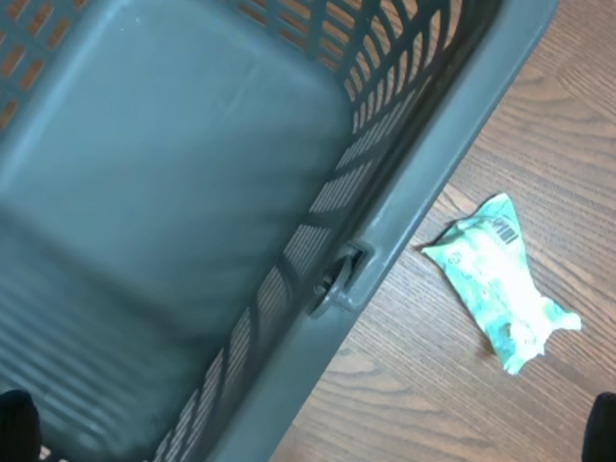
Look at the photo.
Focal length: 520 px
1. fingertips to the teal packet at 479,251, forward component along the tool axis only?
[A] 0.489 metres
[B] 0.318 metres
[B]
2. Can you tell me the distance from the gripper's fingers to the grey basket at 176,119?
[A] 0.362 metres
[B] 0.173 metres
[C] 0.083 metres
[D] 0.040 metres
[A]
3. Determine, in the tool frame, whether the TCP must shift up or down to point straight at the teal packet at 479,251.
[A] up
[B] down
[B]
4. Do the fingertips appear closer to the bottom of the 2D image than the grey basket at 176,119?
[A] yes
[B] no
[A]
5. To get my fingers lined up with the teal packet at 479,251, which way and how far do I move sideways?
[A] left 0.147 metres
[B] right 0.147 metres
[B]
